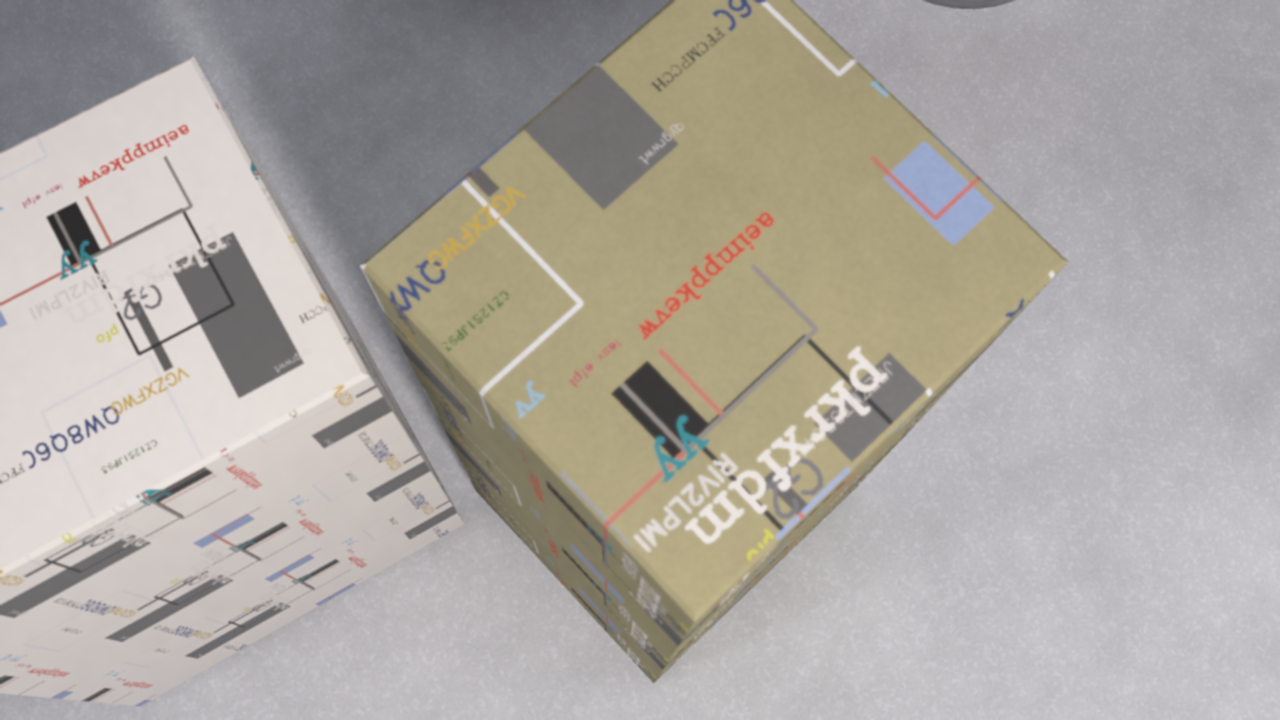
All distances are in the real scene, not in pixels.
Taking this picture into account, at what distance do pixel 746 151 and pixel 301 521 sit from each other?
0.438ft

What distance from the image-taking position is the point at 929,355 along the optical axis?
0.213 metres

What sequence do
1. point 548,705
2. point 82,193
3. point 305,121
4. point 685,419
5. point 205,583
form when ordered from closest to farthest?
point 685,419 → point 82,193 → point 205,583 → point 548,705 → point 305,121

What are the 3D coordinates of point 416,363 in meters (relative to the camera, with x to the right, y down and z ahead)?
(-0.038, 0.001, 0.259)

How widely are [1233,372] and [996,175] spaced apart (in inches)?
3.33

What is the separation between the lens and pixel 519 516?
1.097ft

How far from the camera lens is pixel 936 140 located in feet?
0.724

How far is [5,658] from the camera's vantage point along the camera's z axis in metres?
0.276

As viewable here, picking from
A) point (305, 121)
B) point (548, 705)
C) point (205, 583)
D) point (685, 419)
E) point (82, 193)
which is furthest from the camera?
point (305, 121)

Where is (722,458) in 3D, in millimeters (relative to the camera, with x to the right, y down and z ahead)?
(11, 14, 208)

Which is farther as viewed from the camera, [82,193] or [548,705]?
[548,705]

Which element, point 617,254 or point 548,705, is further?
point 548,705

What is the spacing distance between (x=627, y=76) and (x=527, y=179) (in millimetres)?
22

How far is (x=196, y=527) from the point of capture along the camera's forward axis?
0.266 metres

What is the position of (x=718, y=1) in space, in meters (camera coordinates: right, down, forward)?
(0.012, -0.054, 0.226)

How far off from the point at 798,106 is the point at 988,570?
0.212 meters

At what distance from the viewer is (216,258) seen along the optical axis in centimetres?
24.5

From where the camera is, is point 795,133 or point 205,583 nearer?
point 795,133

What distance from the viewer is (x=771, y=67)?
0.732 ft

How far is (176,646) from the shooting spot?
1.131 ft

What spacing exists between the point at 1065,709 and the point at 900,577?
5.4cm

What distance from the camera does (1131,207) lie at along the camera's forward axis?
1.398ft
